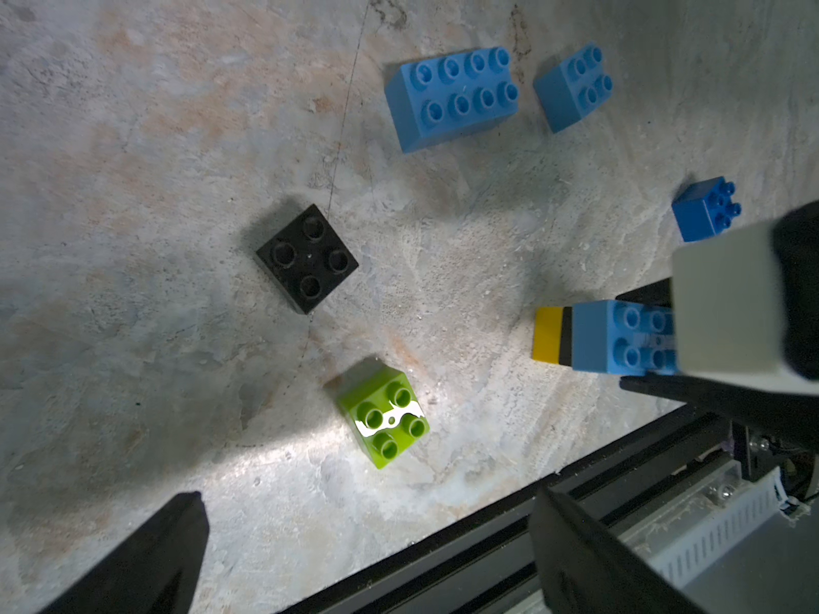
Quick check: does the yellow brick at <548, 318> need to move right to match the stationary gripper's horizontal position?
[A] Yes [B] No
B

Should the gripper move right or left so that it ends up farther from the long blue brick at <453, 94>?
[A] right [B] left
B

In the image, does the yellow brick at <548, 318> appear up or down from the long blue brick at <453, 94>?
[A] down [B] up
A

